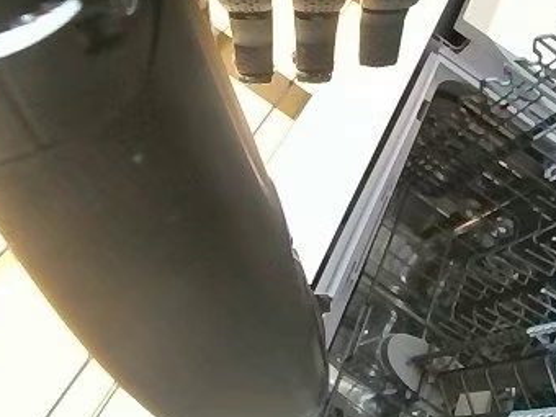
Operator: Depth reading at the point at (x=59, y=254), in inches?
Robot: 2.5
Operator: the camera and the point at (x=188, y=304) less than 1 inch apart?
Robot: no
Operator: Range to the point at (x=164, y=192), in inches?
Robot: 2.5
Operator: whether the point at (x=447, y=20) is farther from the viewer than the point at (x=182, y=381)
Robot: yes
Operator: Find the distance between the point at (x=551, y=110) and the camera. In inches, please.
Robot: 21.5
